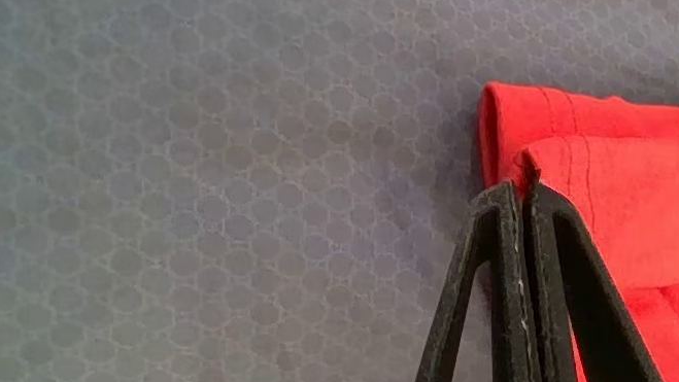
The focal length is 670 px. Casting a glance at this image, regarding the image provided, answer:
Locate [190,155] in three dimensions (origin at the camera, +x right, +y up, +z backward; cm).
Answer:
(-3.7, 0.9, -18.0)

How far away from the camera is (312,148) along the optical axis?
0.188m

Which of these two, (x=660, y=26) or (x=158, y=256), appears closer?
(x=158, y=256)

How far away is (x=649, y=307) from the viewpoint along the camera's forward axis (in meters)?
0.193

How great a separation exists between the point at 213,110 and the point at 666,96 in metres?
0.154

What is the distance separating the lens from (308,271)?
18.8 cm

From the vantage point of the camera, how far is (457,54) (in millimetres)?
202

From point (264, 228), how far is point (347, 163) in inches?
1.14

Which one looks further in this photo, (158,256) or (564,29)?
(564,29)

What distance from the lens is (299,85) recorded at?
7.39 inches

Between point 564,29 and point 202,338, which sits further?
point 564,29

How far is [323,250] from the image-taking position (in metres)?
0.189

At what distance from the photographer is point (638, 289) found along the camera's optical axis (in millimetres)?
189

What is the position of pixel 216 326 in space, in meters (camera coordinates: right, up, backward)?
(-0.031, -0.036, -0.183)

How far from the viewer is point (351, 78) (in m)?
0.192

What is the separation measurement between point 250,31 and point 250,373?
0.092m

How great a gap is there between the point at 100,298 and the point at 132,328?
0.036ft

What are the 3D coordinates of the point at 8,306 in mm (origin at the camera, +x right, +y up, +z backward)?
(-77, -28, -173)

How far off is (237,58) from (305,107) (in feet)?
0.070

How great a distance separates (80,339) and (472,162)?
116 millimetres

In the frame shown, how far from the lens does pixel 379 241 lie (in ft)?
0.634
